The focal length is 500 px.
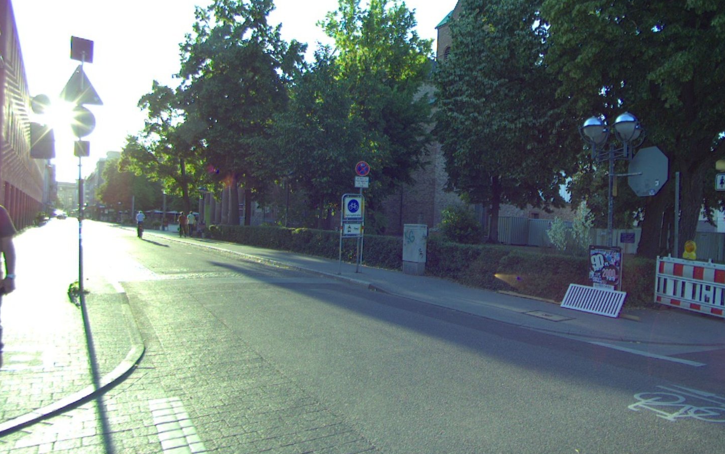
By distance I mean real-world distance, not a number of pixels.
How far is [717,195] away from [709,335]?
22.7m

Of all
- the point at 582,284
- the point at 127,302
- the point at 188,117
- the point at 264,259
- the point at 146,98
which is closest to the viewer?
the point at 127,302

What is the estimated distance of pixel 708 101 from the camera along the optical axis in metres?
11.6

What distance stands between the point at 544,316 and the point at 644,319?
73.8 inches

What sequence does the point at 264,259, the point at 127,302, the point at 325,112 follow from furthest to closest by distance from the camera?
the point at 325,112
the point at 264,259
the point at 127,302

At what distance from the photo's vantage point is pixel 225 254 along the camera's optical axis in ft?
59.9

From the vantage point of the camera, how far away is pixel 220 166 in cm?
3407

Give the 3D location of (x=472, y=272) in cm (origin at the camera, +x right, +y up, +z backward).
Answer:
(285, -115, -1297)

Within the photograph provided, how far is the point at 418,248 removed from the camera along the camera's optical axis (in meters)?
14.5

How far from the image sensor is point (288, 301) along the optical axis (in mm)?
9068

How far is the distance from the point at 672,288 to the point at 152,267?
1258 cm

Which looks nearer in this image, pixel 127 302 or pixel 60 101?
pixel 127 302

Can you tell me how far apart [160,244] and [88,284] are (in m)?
12.7

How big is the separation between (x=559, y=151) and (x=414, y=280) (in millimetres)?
5854

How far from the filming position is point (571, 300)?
1011cm

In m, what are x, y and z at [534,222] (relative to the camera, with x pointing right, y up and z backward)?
(16.51, 0.39, -47.68)

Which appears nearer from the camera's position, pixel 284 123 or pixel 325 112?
pixel 284 123

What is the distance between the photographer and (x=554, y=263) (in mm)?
11001

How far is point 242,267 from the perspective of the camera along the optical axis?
13.9 metres

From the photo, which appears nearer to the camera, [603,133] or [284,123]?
[603,133]

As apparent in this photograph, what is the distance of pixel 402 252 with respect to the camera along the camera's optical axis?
14.9m

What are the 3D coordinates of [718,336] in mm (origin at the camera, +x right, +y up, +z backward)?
(5819, -1712, -8162)

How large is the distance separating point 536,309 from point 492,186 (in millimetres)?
31220
